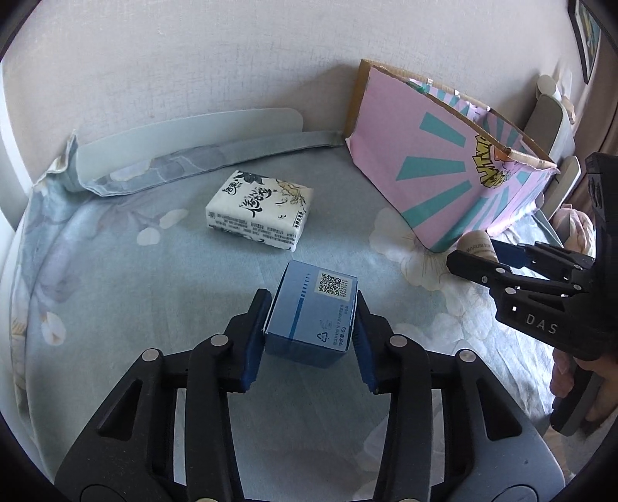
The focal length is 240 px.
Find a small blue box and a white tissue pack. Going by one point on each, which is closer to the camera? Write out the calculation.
Small blue box: at (311, 313), depth ≈ 9.8 cm
White tissue pack: at (258, 212), depth ≈ 15.0 cm
Comparison: 9.8 < 15.0
Closer to the camera: small blue box
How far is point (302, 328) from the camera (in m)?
0.094
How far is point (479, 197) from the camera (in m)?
0.135
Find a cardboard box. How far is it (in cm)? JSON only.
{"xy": [436, 173], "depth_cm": 15.9}
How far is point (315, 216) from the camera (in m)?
0.190
